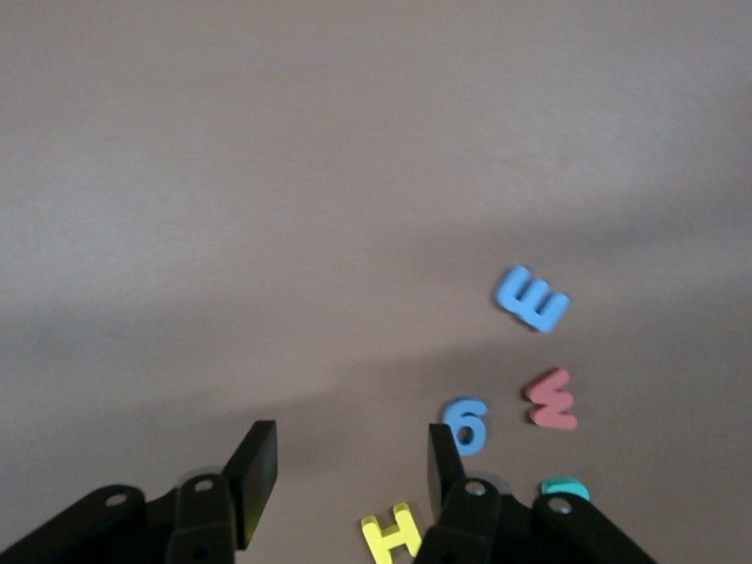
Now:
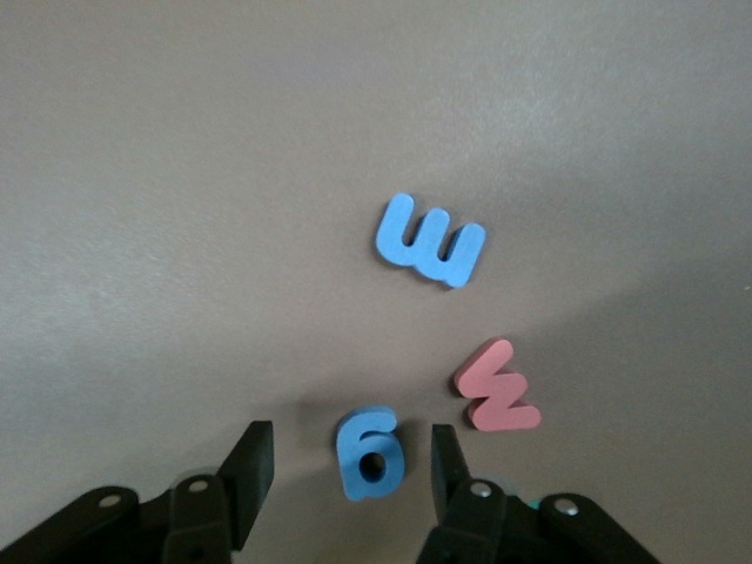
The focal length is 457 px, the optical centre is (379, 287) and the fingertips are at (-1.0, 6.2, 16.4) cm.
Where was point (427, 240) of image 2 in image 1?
[529, 298]
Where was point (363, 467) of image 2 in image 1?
[459, 435]
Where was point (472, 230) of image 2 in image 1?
[561, 299]
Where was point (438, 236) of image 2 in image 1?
[537, 297]
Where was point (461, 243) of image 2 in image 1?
[550, 305]
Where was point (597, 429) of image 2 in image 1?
[610, 439]
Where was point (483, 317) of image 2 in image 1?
[554, 353]
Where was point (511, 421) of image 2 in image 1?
[557, 423]
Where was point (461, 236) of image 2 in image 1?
[552, 300]
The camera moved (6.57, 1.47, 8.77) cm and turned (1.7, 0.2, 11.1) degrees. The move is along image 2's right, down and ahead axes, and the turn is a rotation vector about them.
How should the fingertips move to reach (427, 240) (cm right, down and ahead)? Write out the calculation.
In image 1: (529, 298)
Lens distortion: small
Corrected for the turn = (529, 298) rotated by (-1.7, -0.2, -11.1) degrees = (528, 283)
Shift in x = 528 − 427 = 101 px
Pixels from centre = 528 − 379 = 149 px
Depth = (focal length × move right − pixels from centre × move ahead) / shift = (457 × 6.57 − 149 × 8.77) / 101 = (3002.49 − 1306.73) / 101 = 1695.76 / 101 = 16.8 cm
Right of the camera = (x − centre x) × depth / focal length = (427 − 379) × 16.8 / 457 = 1.8 cm
Down from the camera = (y − centre y) × depth / focal length = (240 − 287) × 16.8 / 457 = -1.7 cm
From the fingertips = (right, down, depth) − fingertips = (1.8, -1.7, 16.8) − (-1.0, 6.2, 16.4) = (2.8, -7.9, 0.4) cm
Is that point where the fingertips would close? no
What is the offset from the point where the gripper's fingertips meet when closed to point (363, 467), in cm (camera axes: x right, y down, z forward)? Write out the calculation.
In image 1: (459, 435)
Lens distortion: small
Corrected for the turn = (459, 435) rotated by (-1.7, -0.2, -11.1) degrees = (487, 432)
Shift in x = 487 − 363 = 124 px
Pixels from centre = 487 − 379 = 108 px
Depth = (focal length × move right − pixels from centre × move ahead) / shift = (457 × 6.57 − 108 × 8.77) / 124 = (3002.49 − 947.16) / 124 = 2055.33 / 124 = 16.6 cm
Right of the camera = (x − centre x) × depth / focal length = (363 − 379) × 16.6 / 457 = -0.6 cm
Down from the camera = (y − centre y) × depth / focal length = (467 − 287) × 16.6 / 457 = 6.5 cm
From the fingertips = (right, down, depth) − fingertips = (-0.6, 6.5, 16.6) − (-1.0, 6.2, 16.4) = (0.4, 0.3, 0.2) cm
Is that point where the fingertips would close? yes
